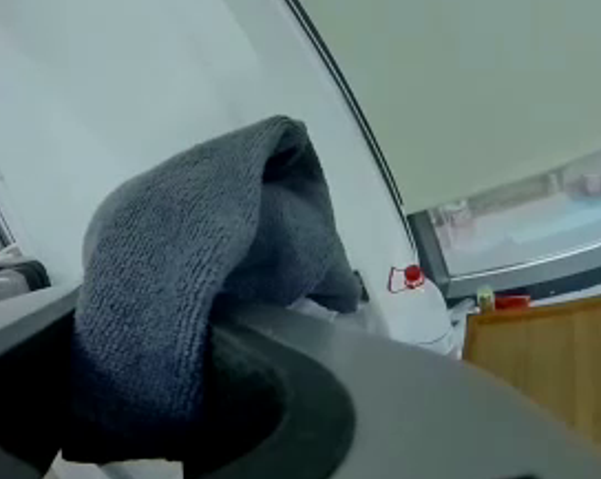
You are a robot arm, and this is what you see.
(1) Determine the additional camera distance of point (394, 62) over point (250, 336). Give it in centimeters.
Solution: 55.0 centimetres
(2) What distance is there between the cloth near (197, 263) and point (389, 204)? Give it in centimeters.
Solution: 76.2 centimetres
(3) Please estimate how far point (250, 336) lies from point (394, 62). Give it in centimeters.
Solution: 68.4 centimetres
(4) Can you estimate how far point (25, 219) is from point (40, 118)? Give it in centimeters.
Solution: 104.7 centimetres
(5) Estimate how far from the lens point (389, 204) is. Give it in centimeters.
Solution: 81.1 centimetres
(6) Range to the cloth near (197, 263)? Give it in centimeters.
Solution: 8.8 centimetres
